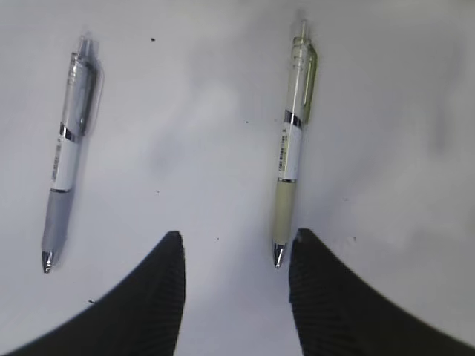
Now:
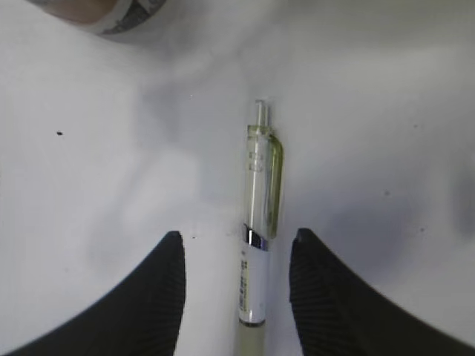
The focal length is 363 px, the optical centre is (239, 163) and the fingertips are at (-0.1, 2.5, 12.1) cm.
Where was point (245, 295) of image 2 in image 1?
[284, 160]
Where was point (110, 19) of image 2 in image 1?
out of view
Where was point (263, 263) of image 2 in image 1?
[298, 139]
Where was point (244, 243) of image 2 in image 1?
[285, 123]
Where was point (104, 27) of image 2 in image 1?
out of view
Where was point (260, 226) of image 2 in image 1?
[299, 111]
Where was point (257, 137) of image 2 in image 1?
[301, 45]
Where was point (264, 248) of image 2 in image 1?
[300, 127]
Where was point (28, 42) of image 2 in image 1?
out of view
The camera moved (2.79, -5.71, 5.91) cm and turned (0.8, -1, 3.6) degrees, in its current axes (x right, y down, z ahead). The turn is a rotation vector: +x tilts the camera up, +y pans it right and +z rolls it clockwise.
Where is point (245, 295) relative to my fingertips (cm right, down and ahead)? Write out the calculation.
Same point in image 1: (284, 160)
Lens distortion: small
With the camera's turn undone = (284, 160) rotated by (-0.8, 1, -3.6) degrees = (290, 162)
Shift in y = 162 − 295 = -133 px
Pixels from centre = 162 − 163 = -1 px
Depth = (focal length × move down − pixels from centre × move ahead) ÷ shift = (363 × (-5.71) − (-1) × 5.91) ÷ (-133) = (-2072.73 − (-5.91)) ÷ (-133) = -2066.82 ÷ (-133) = 15.5 cm
Right of the camera = (x − centre x) × depth ÷ focal length = (245 − 239) × 15.5 ÷ 363 = 0.3 cm
Down from the camera = (y − centre y) × depth ÷ focal length = (295 − 163) × 15.5 ÷ 363 = 5.6 cm
Offset = (right, down, depth) − fingertips = (0.3, 5.6, 15.5) − (-0.1, 2.5, 12.1) = (0.4, 3.1, 3.4) cm
Between the fingers? no
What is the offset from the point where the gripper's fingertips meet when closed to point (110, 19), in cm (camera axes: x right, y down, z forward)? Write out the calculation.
Same point in image 1: out of view, so can't triangulate
Depth ≈ 13.8 cm
Right of the camera = (x − centre x) × depth ÷ focal length = (110 − 239) × 13.8 ÷ 363 = -4.9 cm
Down from the camera = (y − centre y) × depth ÷ focal length = (19 − 163) × 13.8 ÷ 363 = -5.5 cm
Offset = (right, down, depth) − fingertips = (-4.9, -5.5, 13.8) − (-0.1, 2.5, 12.1) = (-4.8, -8.0, 1.7) cm
Between the fingers? no
